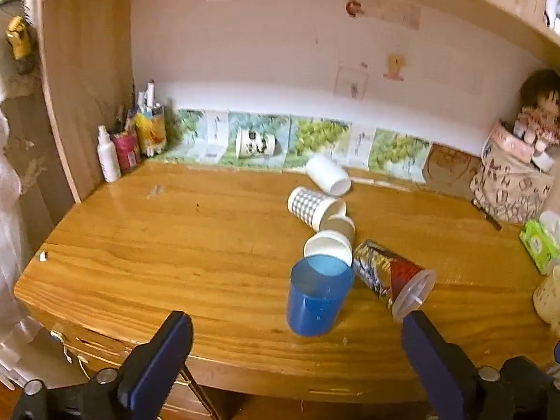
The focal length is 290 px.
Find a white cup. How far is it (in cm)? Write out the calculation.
Location: (328, 175)
Opposite edges: (310, 157), (346, 193)
Size in pixels = sqrt((346 - 310)**2 + (193 - 157)**2) = 51 px
Real size ~ 10.7 cm
Depth = focal length * real size / size in pixels = 290 * 10.7 / 51 = 60.8 cm
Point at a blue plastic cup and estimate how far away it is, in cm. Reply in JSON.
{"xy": [317, 294], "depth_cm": 30.1}
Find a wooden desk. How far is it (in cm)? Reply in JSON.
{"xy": [198, 250], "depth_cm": 45.2}
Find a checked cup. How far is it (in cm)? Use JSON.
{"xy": [312, 206], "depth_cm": 47.6}
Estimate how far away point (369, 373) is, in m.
0.329
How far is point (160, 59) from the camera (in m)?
0.565
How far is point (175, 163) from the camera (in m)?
0.644
